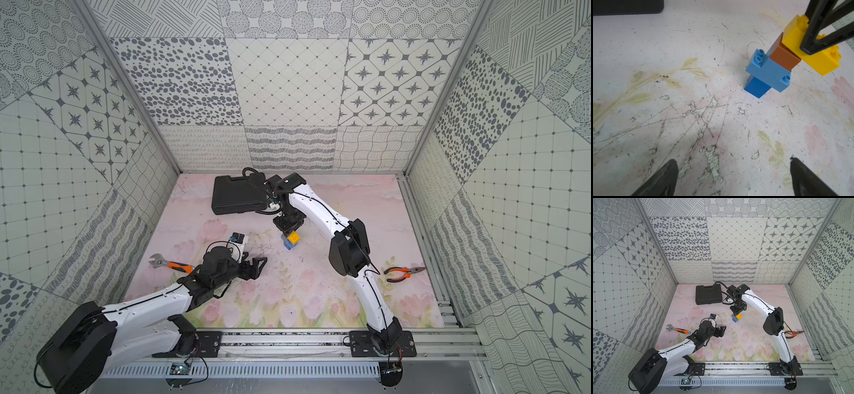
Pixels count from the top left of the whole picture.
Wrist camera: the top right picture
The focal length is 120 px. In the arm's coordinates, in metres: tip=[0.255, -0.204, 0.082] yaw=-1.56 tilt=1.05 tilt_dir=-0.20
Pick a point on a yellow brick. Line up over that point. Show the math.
Yellow brick: pixel (814, 62)
Spot straight below the gripper: (715, 169)
Error right in the image ≈ 0.082 m
Error up in the image ≈ 0.094 m
Image right, in the arm's axes = (cos(yaw), sin(yaw)) = (cos(-1.56), sin(-1.56)) = (0.011, -1.000)
Image up, in the arm's axes = (-sin(yaw), cos(yaw)) = (1.000, 0.011)
Move = error right × image right + error up × image up = 0.082 × (0.011, -1.000) + 0.094 × (1.000, 0.011) = (0.095, -0.081) m
Target = tip + move = (0.255, -0.204) + (0.095, -0.081) = (0.350, -0.285) m
Length of the move = √(0.095² + (-0.081)²) = 0.125 m
Lined up before moving (within 0.02 m)? 0.125 ≥ 0.02, so no
